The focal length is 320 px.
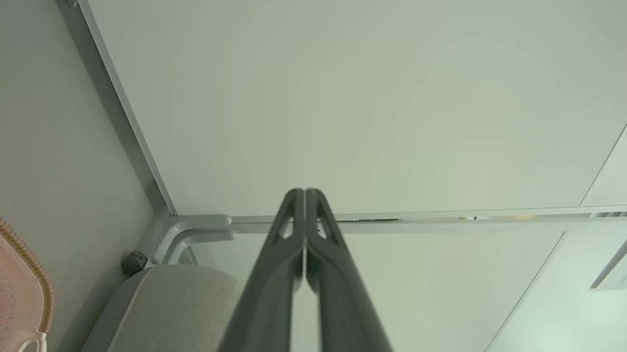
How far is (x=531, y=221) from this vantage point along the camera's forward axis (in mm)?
917

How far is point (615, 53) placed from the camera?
0.620m

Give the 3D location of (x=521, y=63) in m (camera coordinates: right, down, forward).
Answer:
(0.411, -0.224, 0.635)

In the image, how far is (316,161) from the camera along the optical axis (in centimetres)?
78.9

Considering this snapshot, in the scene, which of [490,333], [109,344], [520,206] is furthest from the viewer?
[490,333]

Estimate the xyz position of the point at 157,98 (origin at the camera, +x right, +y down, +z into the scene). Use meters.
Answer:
(-0.347, -0.173, 0.680)

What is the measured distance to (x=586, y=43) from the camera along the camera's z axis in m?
0.610

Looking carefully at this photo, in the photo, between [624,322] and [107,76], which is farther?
[624,322]

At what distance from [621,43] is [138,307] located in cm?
108.3

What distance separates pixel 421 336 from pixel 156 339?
3.778 ft

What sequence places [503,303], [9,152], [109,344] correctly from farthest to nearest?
[503,303] > [109,344] > [9,152]

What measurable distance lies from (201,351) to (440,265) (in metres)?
0.792

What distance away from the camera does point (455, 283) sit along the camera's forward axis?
3.615 ft

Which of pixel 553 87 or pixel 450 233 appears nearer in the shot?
pixel 553 87

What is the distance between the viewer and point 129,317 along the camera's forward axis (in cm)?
58.9

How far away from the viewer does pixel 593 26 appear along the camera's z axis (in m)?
0.589

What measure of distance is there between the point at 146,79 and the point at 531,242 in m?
1.148

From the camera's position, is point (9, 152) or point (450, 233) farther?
point (450, 233)

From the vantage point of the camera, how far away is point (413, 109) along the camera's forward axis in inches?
27.64

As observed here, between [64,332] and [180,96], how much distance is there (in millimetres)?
532

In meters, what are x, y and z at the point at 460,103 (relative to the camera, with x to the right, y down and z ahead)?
(0.316, -0.156, 0.691)

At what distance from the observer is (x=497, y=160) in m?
0.783

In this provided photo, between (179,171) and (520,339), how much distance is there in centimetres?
153.6
